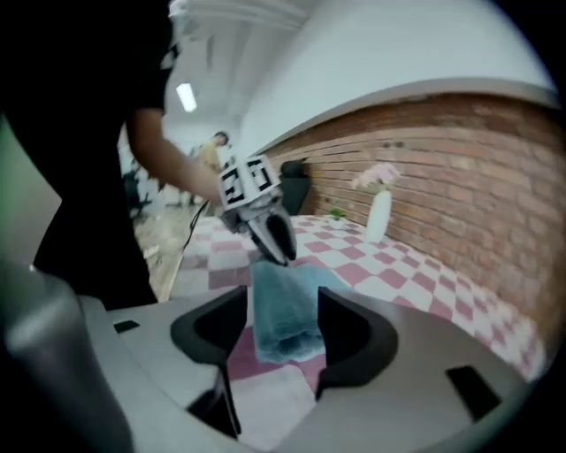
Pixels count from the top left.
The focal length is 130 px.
| the point at (263,127) or the point at (189,144) farther away | the point at (189,144) |
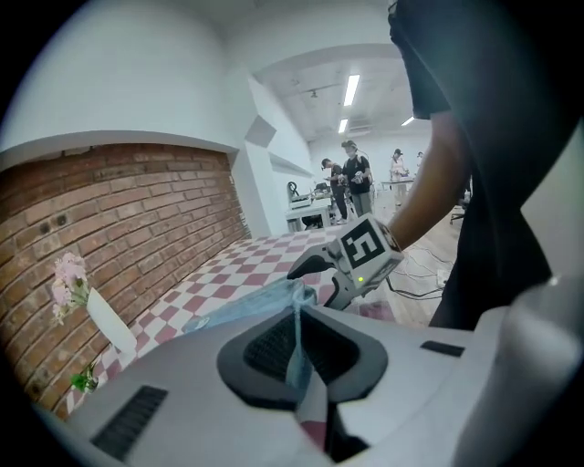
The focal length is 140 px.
| the point at (237,230) or the point at (382,152) farther away | the point at (382,152) |
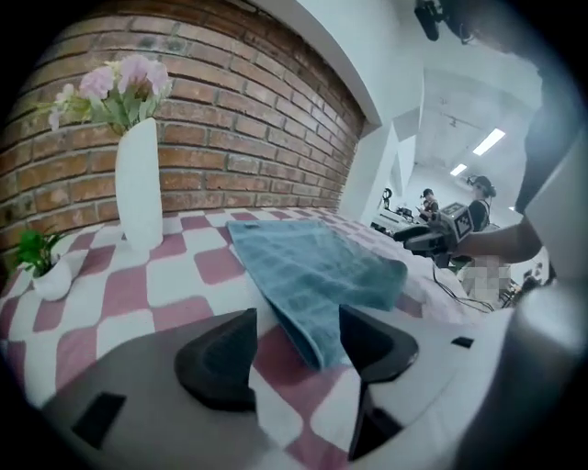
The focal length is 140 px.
| the point at (407,211) or the point at (186,299) farther away | the point at (407,211) |
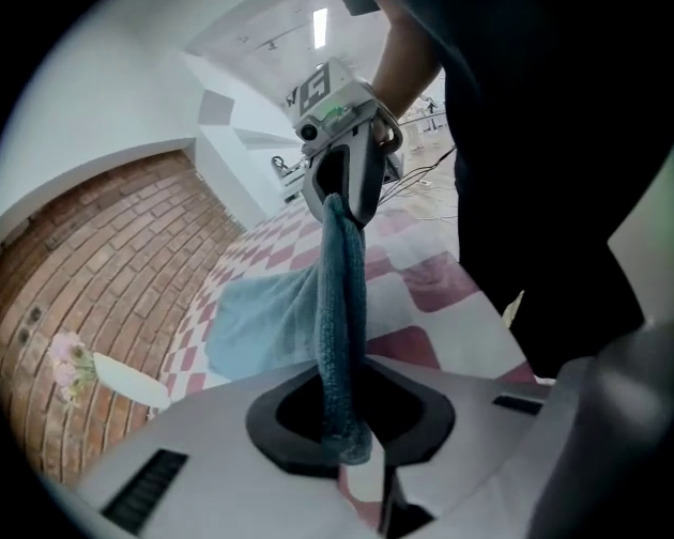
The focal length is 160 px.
| the point at (438,138) or the point at (203,310) farther away | the point at (438,138) |
